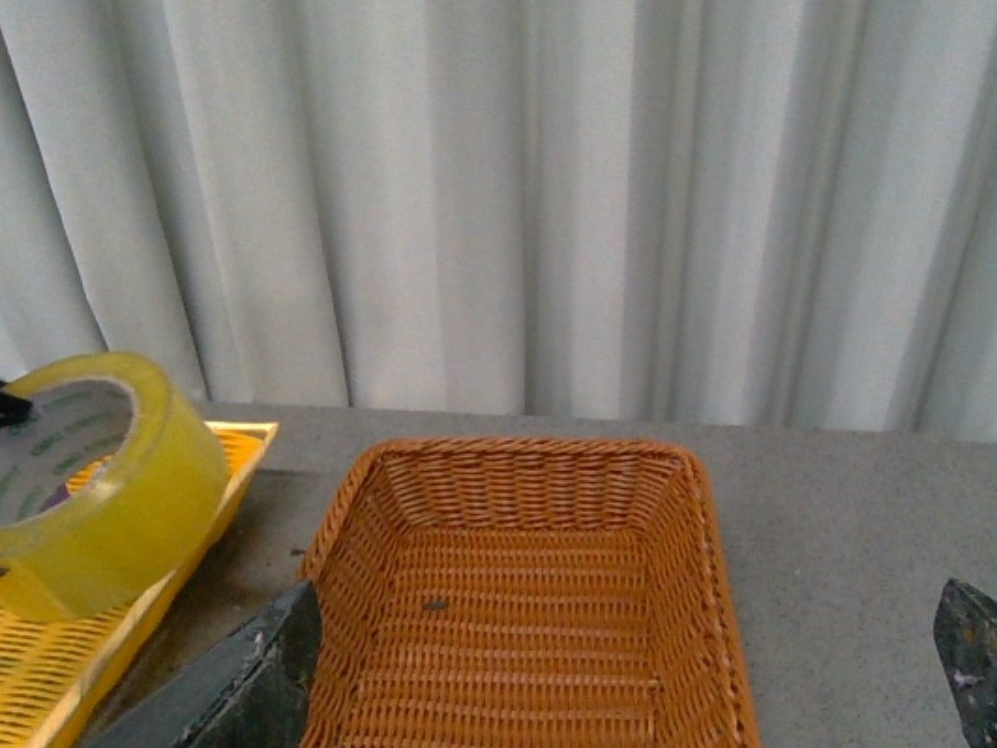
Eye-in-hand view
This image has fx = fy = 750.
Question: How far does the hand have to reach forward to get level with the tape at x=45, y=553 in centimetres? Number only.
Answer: 15.5

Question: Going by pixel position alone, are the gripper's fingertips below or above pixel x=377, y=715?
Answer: above

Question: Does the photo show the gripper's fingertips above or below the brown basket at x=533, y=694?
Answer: above

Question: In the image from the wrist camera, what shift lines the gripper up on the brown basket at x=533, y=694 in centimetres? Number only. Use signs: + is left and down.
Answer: 1.9, 26.3

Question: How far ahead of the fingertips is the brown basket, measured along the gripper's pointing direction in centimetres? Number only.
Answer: 20.8

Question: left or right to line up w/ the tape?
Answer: left

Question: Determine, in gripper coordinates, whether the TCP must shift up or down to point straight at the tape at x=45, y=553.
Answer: down

